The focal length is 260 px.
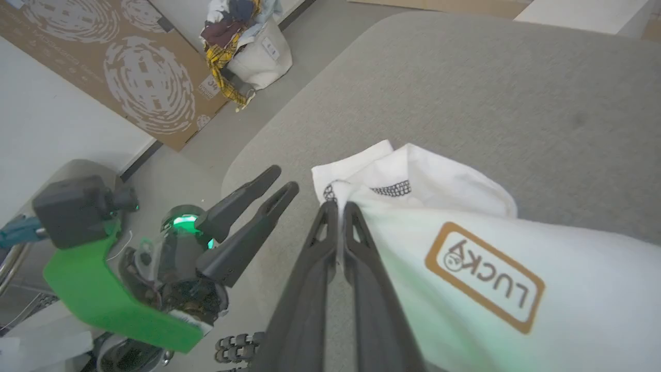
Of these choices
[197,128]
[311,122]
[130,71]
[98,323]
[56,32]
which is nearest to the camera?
[98,323]

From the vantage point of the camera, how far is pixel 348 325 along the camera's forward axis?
0.699 ft

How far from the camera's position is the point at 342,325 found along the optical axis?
0.707ft

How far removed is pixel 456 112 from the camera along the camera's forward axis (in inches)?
10.62

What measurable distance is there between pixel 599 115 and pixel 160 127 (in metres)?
1.71

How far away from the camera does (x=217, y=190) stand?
1.12 m

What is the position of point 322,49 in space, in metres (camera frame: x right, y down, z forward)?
(-0.037, -0.723, 1.341)

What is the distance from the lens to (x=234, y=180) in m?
0.41

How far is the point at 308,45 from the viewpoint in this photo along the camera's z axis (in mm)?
1450

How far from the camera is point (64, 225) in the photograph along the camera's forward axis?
0.12 metres

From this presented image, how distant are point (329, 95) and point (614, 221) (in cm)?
35.5

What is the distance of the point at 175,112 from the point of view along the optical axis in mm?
1418

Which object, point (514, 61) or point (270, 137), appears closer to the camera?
point (514, 61)

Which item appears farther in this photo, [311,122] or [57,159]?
[57,159]

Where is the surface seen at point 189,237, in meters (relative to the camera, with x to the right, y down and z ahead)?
(-0.106, 0.040, 0.190)

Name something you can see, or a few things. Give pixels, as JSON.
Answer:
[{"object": "garment", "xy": [517, 290]}]

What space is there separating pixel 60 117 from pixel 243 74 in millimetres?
1020

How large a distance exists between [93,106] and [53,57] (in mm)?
423
